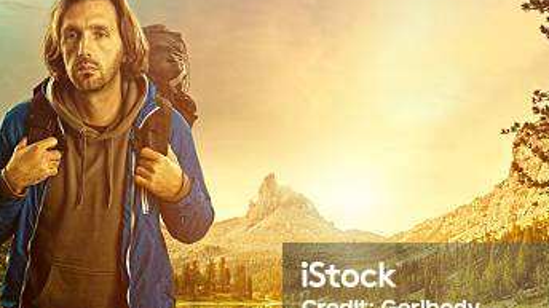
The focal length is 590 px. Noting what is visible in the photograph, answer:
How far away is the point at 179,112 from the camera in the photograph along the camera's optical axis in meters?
3.25

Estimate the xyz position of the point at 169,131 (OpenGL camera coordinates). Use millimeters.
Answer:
(-509, 109, -2844)

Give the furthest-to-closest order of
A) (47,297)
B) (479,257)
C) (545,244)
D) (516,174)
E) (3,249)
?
1. (479,257)
2. (545,244)
3. (3,249)
4. (516,174)
5. (47,297)

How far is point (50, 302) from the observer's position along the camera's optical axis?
2.55 meters

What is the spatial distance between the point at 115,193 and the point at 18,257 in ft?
1.79

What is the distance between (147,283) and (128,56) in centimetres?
113

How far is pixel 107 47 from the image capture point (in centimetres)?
280

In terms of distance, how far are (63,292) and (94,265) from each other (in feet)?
0.63

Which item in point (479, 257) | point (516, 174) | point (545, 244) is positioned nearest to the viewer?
point (516, 174)

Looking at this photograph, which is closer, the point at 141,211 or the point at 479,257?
the point at 141,211

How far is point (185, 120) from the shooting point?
3.30m

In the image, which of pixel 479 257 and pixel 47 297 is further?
pixel 479 257

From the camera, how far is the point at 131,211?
280 cm

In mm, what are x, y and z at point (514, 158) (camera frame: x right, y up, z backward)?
(3361, -89, -8969)

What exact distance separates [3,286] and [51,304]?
305 millimetres

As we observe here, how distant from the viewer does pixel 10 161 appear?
8.16ft

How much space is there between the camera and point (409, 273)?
53.2 meters

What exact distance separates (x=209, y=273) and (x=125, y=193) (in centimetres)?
5302

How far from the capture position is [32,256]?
263 centimetres

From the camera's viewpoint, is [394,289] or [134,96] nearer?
[134,96]

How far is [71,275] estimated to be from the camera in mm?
2617

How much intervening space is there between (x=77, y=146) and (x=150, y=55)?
0.90 metres

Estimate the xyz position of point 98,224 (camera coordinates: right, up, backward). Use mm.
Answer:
(-833, -329, -2702)
